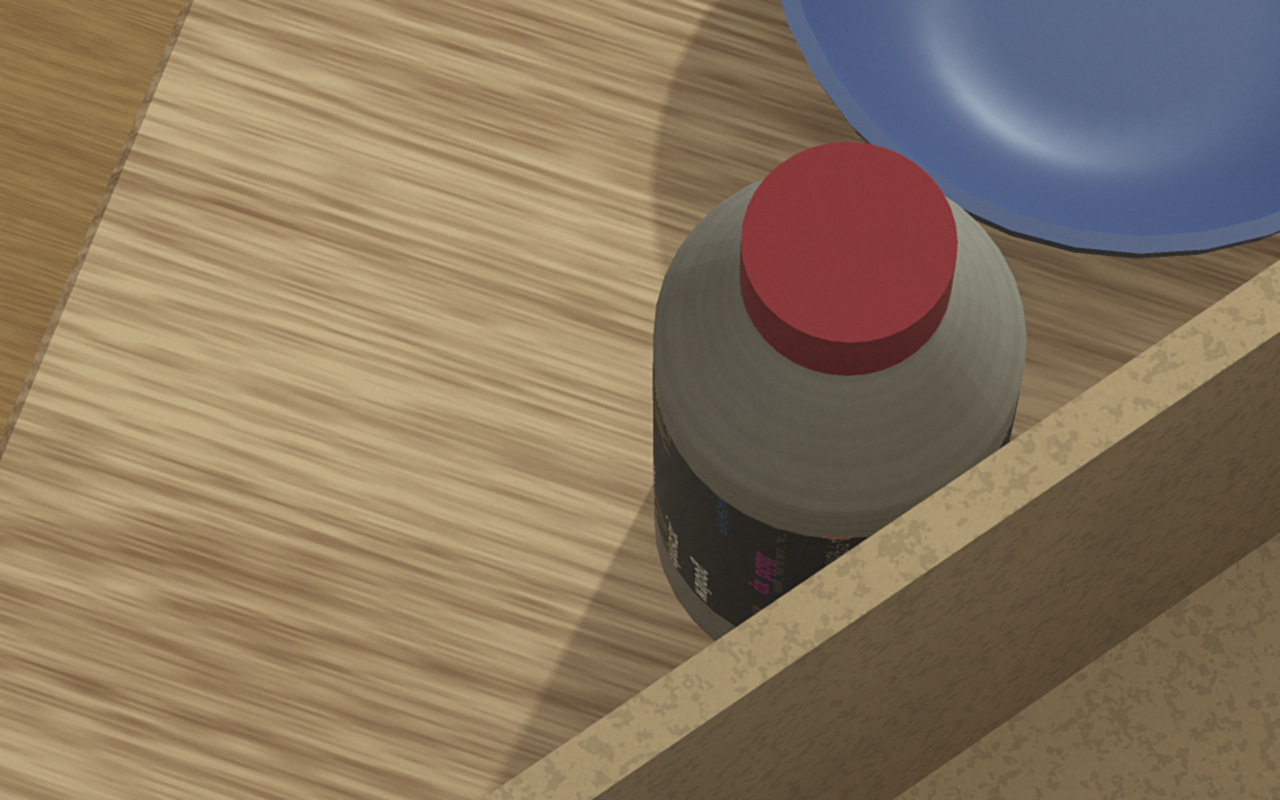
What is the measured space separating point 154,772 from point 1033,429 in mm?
178

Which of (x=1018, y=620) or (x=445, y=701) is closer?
(x=1018, y=620)

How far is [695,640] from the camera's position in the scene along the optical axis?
0.742m

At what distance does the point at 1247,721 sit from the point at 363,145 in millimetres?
175

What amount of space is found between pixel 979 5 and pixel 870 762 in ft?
0.481

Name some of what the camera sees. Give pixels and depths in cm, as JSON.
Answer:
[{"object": "bottle", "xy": [821, 372], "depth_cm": 64.5}]

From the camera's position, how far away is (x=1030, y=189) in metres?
0.758

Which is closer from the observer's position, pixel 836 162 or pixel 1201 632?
pixel 836 162

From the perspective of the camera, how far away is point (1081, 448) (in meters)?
0.626

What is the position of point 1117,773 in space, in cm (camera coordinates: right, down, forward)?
(7.6, 5.9, 73.1)

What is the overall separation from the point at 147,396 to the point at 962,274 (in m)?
0.162

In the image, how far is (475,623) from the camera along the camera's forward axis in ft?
2.438

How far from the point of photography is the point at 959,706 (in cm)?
70.3

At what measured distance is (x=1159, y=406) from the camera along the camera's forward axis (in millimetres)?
628

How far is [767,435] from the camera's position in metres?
0.657

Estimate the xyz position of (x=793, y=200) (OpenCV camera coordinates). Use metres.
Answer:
(0.021, -0.028, 0.641)

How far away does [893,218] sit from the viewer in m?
0.640
